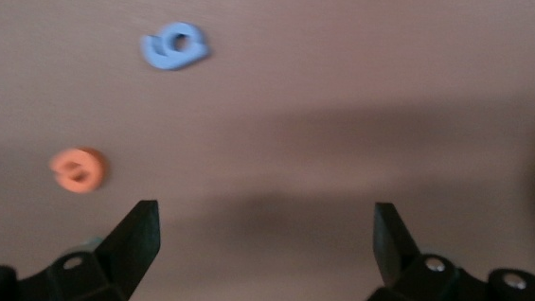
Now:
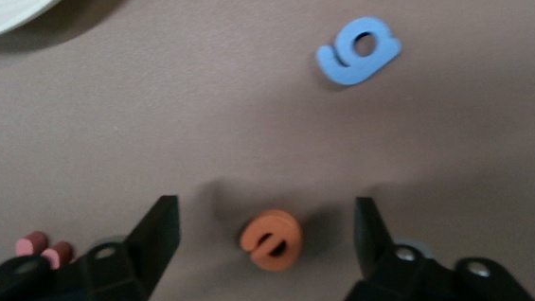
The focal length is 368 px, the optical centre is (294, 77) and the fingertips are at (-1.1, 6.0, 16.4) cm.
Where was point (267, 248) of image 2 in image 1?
[72, 174]
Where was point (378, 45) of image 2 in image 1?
[189, 46]
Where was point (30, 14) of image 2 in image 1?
out of view
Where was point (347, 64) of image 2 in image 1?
[163, 54]
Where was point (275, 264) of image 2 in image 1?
[77, 187]
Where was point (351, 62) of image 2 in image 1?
[167, 53]
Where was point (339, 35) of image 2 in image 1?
[161, 30]
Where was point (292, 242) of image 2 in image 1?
[95, 173]
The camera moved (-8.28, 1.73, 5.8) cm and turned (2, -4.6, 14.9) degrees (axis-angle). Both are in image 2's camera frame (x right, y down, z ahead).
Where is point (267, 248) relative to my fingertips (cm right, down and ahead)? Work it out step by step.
In image 1: (72, 174)
Lens distortion: small
Without the rotation = (72, 174) rotated by (-2, 4.6, -14.9) degrees = (140, 232)
Shift in x = 140 − 267 = -127 px
Pixels from centre = 140 − 294 = -154 px
Depth = (focal length × move right − pixels from centre × move ahead) ÷ shift = (368 × (-8.28) − (-154) × 5.8) ÷ (-127) = (-3047.04 − (-893.2)) ÷ (-127) = -2153.84 ÷ (-127) = 17.0 cm
Right of the camera = (x − centre x) × depth ÷ focal length = (267 − 294) × 17.0 ÷ 368 = -1.2 cm
Down from the camera = (y − centre y) × depth ÷ focal length = (248 − 77) × 17.0 ÷ 368 = 7.9 cm
Offset = (right, down, depth) − fingertips = (-1.2, 7.9, 17.0) − (-1.1, 6.0, 16.4) = (-0.1, 1.9, 0.6) cm
Between the fingers? no
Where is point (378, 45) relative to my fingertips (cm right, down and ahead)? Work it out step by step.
In image 1: (189, 46)
Lens distortion: small
Without the rotation = (189, 46) rotated by (-2, 4.6, -14.9) degrees = (217, 83)
Shift in x = 217 − 378 = -161 px
Pixels from centre = 217 − 294 = -77 px
Depth = (focal length × move right − pixels from centre × move ahead) ÷ shift = (368 × (-8.28) − (-77) × 5.8) ÷ (-161) = (-3047.04 − (-446.6)) ÷ (-161) = -2600.44 ÷ (-161) = 16.2 cm
Right of the camera = (x − centre x) × depth ÷ focal length = (378 − 294) × 16.2 ÷ 368 = 3.7 cm
Down from the camera = (y − centre y) × depth ÷ focal length = (45 − 77) × 16.2 ÷ 368 = -1.4 cm
Offset = (right, down, depth) − fingertips = (3.7, -1.4, 16.2) − (-1.1, 6.0, 16.4) = (4.8, -7.4, -0.2) cm
Between the fingers? no
